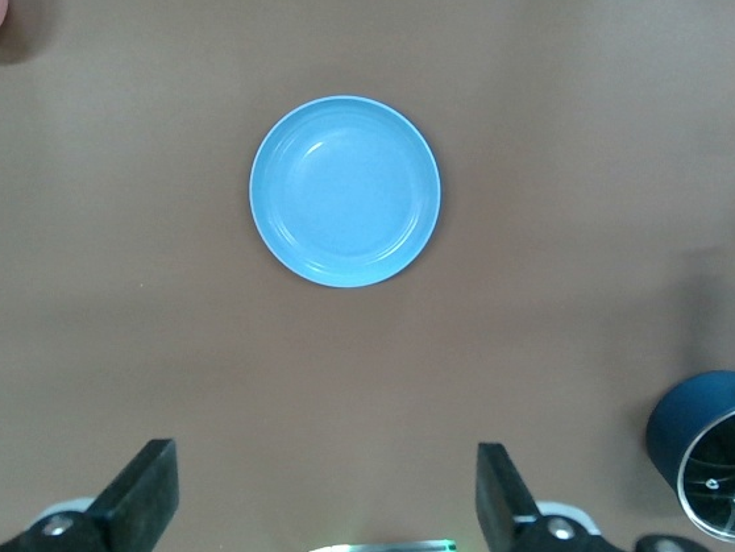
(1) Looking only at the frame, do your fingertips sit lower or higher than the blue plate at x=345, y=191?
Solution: lower
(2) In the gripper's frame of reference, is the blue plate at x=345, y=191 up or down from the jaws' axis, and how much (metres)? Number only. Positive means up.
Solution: 0.10
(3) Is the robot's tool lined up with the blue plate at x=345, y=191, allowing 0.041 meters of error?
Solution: no
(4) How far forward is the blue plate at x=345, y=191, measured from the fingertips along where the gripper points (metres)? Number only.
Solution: 0.40
